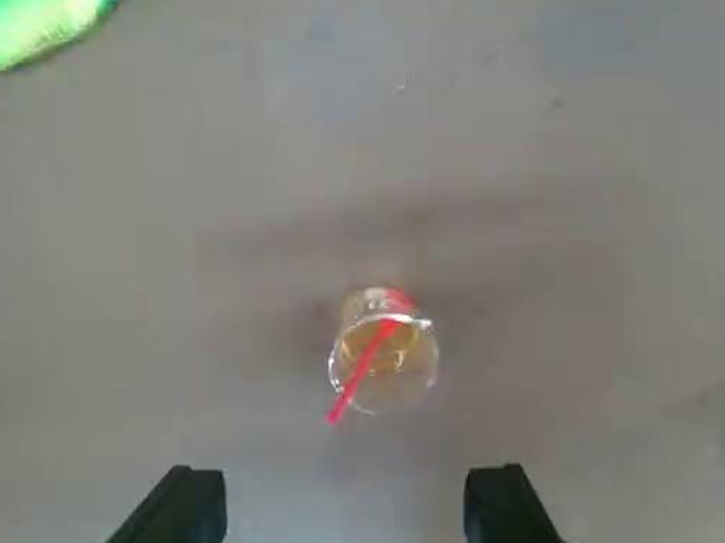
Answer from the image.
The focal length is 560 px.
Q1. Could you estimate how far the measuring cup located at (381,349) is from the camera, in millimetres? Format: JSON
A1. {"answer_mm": 450}

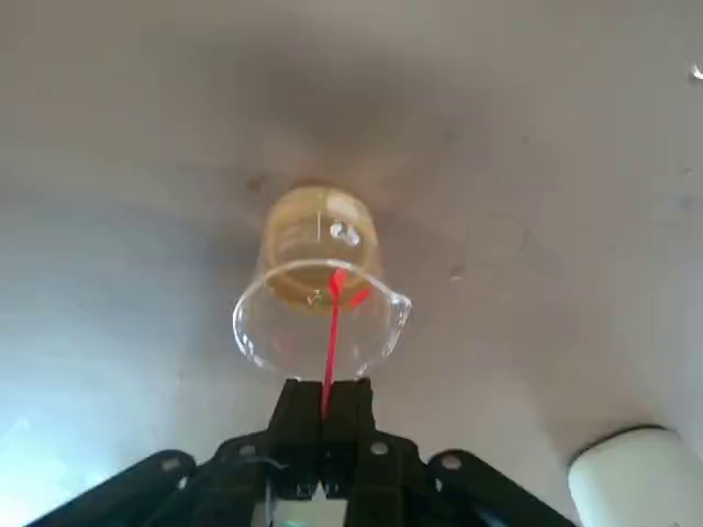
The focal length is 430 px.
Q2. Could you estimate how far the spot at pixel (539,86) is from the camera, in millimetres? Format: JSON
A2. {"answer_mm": 232}

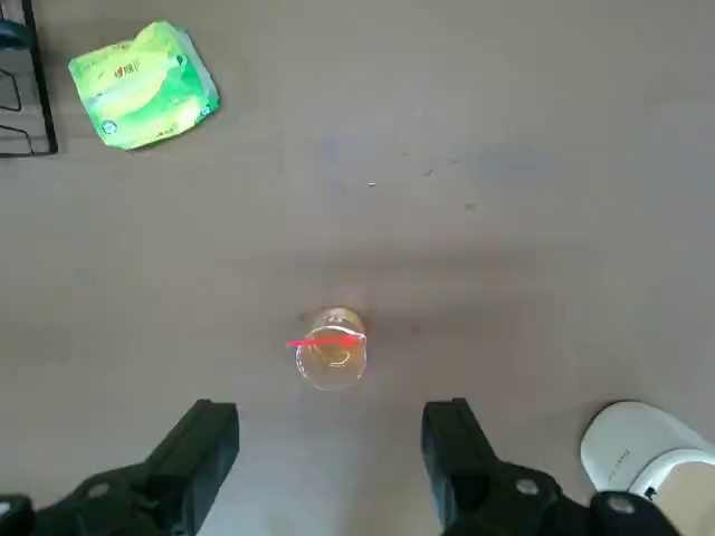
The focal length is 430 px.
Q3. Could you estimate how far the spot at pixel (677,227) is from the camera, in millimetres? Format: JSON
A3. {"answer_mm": 523}

